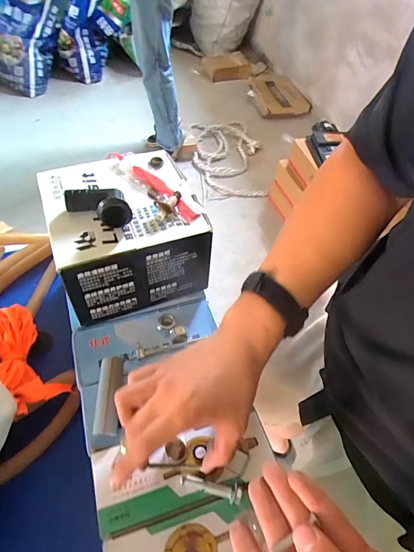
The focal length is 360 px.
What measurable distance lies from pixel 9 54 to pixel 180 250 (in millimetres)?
2592

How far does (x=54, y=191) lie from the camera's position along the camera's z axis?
445mm

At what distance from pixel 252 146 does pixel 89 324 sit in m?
2.28

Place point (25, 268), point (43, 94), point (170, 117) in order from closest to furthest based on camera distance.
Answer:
point (25, 268) < point (170, 117) < point (43, 94)

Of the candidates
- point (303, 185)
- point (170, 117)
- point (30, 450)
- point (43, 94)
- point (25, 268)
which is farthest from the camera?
point (43, 94)

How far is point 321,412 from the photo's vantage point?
0.45m

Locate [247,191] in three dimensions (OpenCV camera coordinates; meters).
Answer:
(0.241, -0.504, 2.132)

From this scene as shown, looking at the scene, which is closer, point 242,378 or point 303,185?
point 242,378

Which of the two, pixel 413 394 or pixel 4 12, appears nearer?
pixel 413 394

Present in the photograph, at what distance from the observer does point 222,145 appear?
239.9cm

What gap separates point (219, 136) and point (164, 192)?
218.1 cm

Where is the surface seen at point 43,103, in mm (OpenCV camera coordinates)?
(-1092, -1154, 2406)

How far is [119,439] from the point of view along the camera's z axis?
377mm

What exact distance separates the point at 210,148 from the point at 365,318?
221.1 centimetres

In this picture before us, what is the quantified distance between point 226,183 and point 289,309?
6.164ft

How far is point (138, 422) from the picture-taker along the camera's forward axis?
30.7 cm

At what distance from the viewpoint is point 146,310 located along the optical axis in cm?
47.9

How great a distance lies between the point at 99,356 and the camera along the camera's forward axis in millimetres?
438

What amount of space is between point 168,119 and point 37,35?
1100mm

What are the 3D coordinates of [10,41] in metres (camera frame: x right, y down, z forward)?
(-1.214, -1.444, 2.213)

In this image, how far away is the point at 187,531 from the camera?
32.8 centimetres

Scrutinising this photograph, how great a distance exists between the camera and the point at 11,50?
2241mm

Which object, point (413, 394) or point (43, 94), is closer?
point (413, 394)
